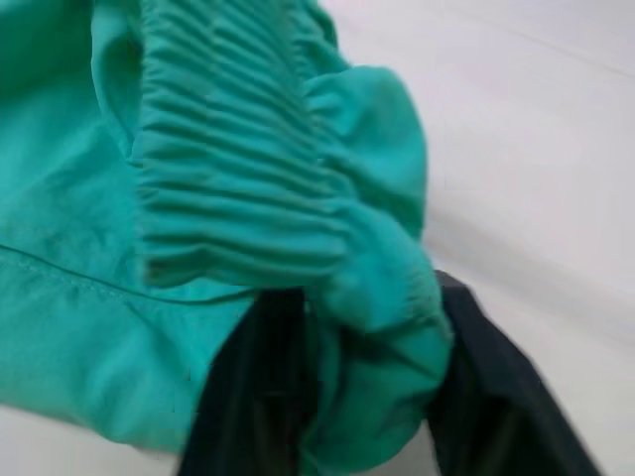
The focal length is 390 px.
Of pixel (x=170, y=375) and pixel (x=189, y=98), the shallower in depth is pixel (x=189, y=98).
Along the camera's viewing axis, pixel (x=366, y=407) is 69 millimetres out.
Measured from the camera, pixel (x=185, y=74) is 62 millimetres away.
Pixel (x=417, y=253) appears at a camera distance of 65 millimetres.
